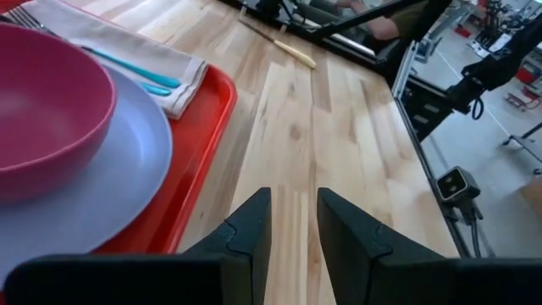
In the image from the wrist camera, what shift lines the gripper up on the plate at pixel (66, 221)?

172 millimetres left; 66 millimetres down.

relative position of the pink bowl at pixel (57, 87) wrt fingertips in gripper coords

201 millimetres left; 29 millimetres up; 148 millimetres forward.

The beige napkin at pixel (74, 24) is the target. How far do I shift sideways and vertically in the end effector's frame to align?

279 millimetres left; 95 millimetres up.

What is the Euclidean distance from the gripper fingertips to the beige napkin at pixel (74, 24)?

424 millimetres.

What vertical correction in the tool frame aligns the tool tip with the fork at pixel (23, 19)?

96 millimetres up.

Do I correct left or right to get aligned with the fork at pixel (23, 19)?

Left.

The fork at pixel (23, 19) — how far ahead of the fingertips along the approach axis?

263 millimetres.

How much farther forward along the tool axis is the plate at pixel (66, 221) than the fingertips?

85 millimetres.

